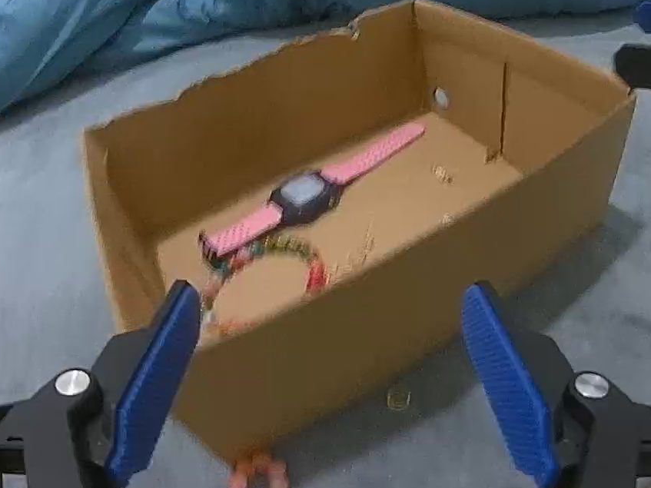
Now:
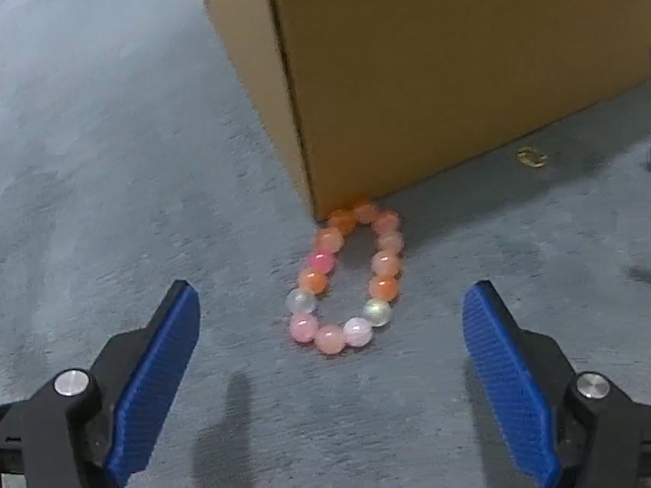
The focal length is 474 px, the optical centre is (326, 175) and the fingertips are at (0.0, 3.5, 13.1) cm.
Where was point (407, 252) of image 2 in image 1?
out of view
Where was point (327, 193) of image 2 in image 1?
[229, 455]
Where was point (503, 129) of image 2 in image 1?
[378, 372]
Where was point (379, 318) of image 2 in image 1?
out of view
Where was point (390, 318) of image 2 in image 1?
out of view
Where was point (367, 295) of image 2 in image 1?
out of view
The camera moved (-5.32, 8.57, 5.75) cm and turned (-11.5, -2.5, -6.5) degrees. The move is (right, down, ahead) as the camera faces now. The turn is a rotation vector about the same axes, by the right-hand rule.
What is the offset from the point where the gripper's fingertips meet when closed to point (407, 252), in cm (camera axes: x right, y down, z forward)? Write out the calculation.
In image 1: out of view, so can't triangulate
Depth by eye ≈ 17.2 cm
Right of the camera = (x - centre x) × depth / focal length = (407 - 326) × 17.2 / 474 = 2.9 cm
Down from the camera = (y - centre y) × depth / focal length = (252 - 175) × 17.2 / 474 = 2.8 cm
From the fingertips = (right, down, depth) - fingertips = (2.9, 2.8, 17.2) - (0.0, 3.5, 13.1) = (2.9, -0.7, 4.1) cm
Between the fingers? no
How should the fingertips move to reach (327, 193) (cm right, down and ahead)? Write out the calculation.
In image 1: (229, 455)
Lens distortion: too large to triangulate
Depth by eye ≈ 17.5 cm
Right of the camera = (x - centre x) × depth / focal length = (327 - 326) × 17.5 / 474 = 0.0 cm
Down from the camera = (y - centre y) × depth / focal length = (193 - 175) × 17.5 / 474 = 0.7 cm
From the fingertips = (right, down, depth) - fingertips = (0.0, 0.7, 17.5) - (0.0, 3.5, 13.1) = (0.0, -2.8, 4.4) cm
Between the fingers? no
